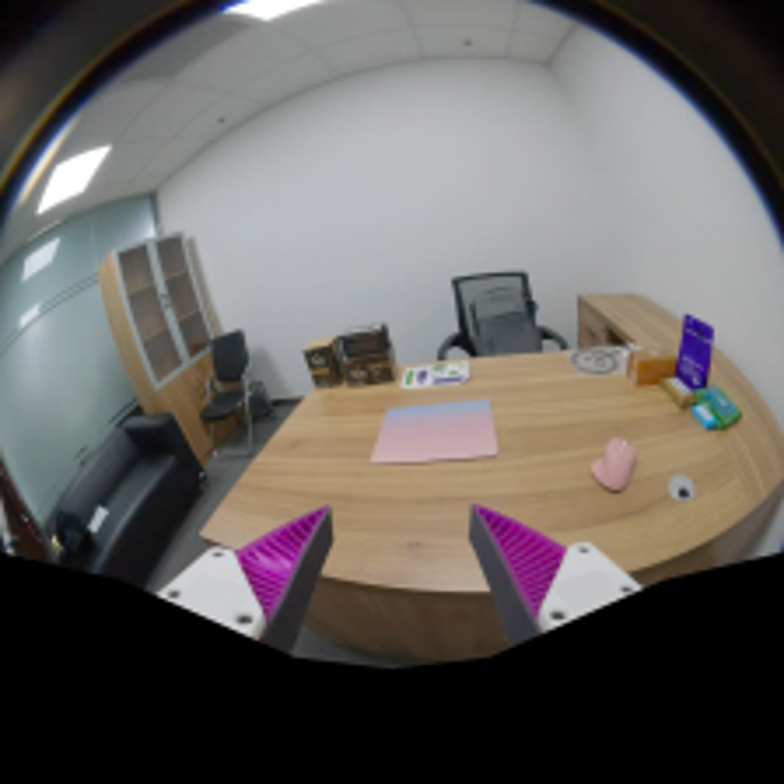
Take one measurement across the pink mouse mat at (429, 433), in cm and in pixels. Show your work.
Actual size ≈ 25.1 cm
Endpoints: (381, 438), (492, 428)
Size in the image = √((492 - 381)² + (438 - 428)²) = 111 px
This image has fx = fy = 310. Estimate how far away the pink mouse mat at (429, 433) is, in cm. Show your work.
Depth = focal length · actual size / size in the image = 310 · 25.1 / 111 = 70.1 cm
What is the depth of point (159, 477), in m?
1.383
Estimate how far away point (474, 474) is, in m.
0.533
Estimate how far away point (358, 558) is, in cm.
42.1
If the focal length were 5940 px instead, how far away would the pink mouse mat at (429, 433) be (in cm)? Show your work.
Depth = focal length · actual size / size in the image = 5940 · 25.1 / 111 = 1343.2 cm
